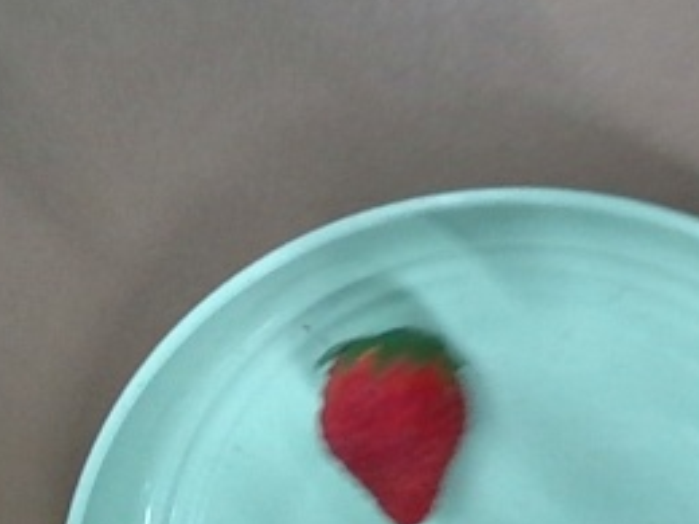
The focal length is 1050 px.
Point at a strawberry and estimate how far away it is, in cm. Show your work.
Pixel: (391, 423)
Opposite edges: (393, 331), (393, 519)
Apparent size = 519 - 331 = 188 px
Actual size: about 3.9 cm
Distance = focal length * actual size / apparent size = 1050 * 3.9 / 188 = 21.8 cm
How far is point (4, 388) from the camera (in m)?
0.242
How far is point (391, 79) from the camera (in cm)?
22.4
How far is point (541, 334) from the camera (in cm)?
22.1
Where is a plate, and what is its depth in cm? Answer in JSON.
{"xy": [684, 399], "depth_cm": 22.0}
